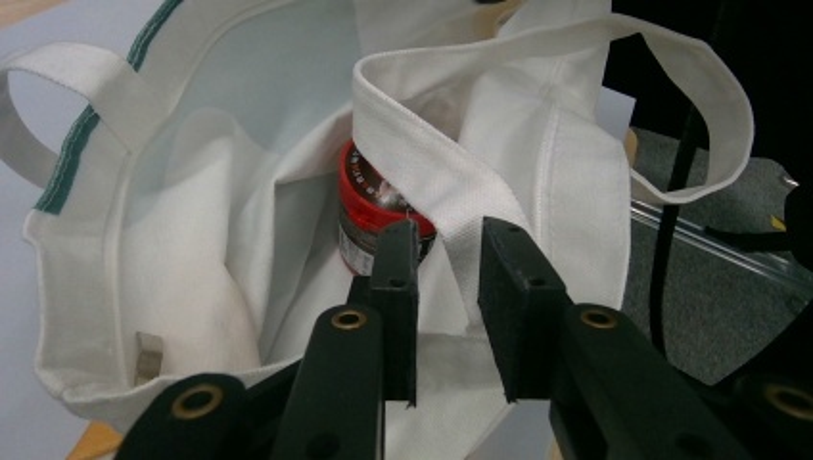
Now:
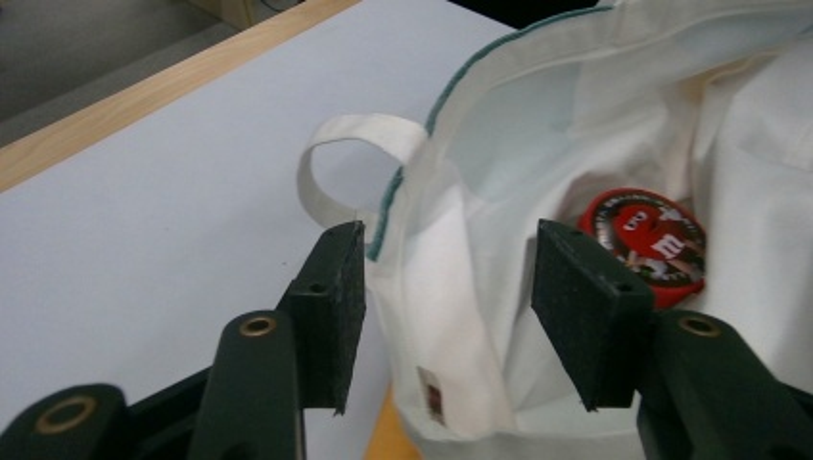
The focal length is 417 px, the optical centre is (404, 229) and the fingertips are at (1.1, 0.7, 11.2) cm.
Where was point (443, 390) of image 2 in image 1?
[170, 352]
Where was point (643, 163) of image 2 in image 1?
[430, 101]
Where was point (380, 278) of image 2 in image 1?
[72, 235]
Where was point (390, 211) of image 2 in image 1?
[82, 157]
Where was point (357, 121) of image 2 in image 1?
[32, 49]
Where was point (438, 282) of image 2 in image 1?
[186, 242]
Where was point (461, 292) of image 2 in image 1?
[210, 249]
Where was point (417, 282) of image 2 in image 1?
[154, 243]
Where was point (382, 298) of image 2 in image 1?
[69, 258]
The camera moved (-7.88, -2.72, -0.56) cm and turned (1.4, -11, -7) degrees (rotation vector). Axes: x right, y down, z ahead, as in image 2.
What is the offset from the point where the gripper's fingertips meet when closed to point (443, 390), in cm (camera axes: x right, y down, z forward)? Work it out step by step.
In image 1: (170, 352)
Lens distortion: small
Corrected for the turn = (170, 352) rotated by (-1.4, 11, 7) degrees = (253, 330)
Disparity in x = 253 - 443 = -190 px
Pixels from centre = 253 - 404 = -151 px
Depth = (focal length × move right - pixels from centre × move ahead) / disparity = (417 × (-7.88) - (-151) × (-0.56)) / (-190) = (-3285.96 - 84.56) / (-190) = -3370.52 / (-190) = 17.7 cm
Right of the camera = (x - centre x) × depth / focal length = (443 - 404) × 17.7 / 417 = 1.7 cm
Down from the camera = (y - centre y) × depth / focal length = (390 - 229) × 17.7 / 417 = 6.8 cm
Offset = (right, down, depth) - fingertips = (1.7, 6.8, 17.7) - (1.1, 0.7, 11.2) = (0.6, 6.1, 6.5) cm
If I closed now, would that point be between the fingertips? no
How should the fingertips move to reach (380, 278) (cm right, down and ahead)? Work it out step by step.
In image 1: (72, 235)
Lens distortion: small
Corrected for the turn = (72, 235) rotated by (-1.4, 11, 7) degrees = (188, 213)
Disparity in x = 188 - 380 = -192 px
Pixels from centre = 188 - 404 = -216 px
Depth = (focal length × move right - pixels from centre × move ahead) / disparity = (417 × (-7.88) - (-216) × (-0.56)) / (-192) = (-3285.96 - 120.96) / (-192) = -3406.92 / (-192) = 17.7 cm
Right of the camera = (x - centre x) × depth / focal length = (380 - 404) × 17.7 / 417 = -1.0 cm
Down from the camera = (y - centre y) × depth / focal length = (278 - 229) × 17.7 / 417 = 2.1 cm
Offset = (right, down, depth) - fingertips = (-1.0, 2.1, 17.7) - (1.1, 0.7, 11.2) = (-2.1, 1.4, 6.5) cm
If I closed now, would that point be between the fingertips? no
